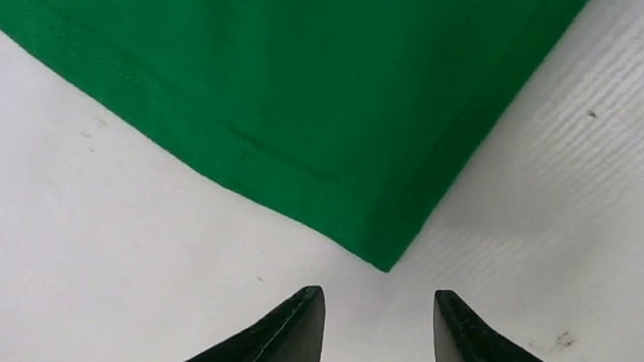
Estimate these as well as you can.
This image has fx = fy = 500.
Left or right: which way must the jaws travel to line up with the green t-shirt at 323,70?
It's left for the green t-shirt at 323,70.
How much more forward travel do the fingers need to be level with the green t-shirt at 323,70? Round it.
6 cm in the pointing direction.
